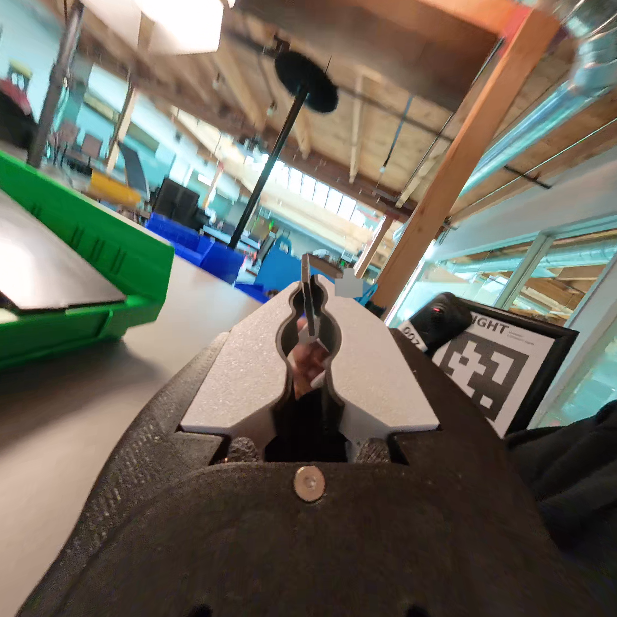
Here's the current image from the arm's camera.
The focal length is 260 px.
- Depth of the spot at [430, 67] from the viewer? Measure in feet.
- 5.9 feet
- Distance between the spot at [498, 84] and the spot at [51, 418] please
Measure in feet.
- 7.6 feet
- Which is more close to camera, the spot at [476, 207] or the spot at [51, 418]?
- the spot at [51, 418]
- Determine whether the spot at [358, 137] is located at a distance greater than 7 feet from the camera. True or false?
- true
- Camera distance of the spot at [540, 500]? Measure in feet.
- 0.9 feet
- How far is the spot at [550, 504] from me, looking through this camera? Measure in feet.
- 0.8 feet
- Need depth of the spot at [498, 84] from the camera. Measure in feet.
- 5.0 feet
